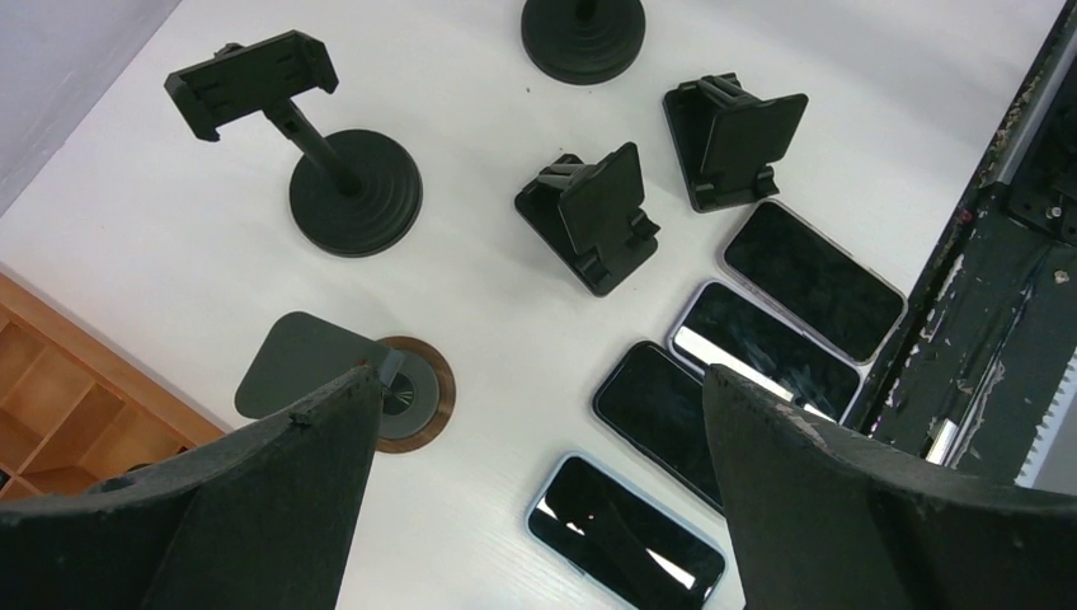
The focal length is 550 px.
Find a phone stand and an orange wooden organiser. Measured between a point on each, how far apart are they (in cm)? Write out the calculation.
Phone stand: at (734, 130), depth ~ 39.3 cm
Orange wooden organiser: at (95, 422), depth ~ 42.5 cm
Offset across the image ~ 53.4 cm
Depth offset = 42.5 - 39.3 = 3.2 cm
Distance = sqrt(offset across the image**2 + depth offset**2) = sqrt(53.4**2 + 3.2**2) = 53.5 cm
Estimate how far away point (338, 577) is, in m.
0.118
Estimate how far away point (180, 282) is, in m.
0.464
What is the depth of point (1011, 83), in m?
0.491
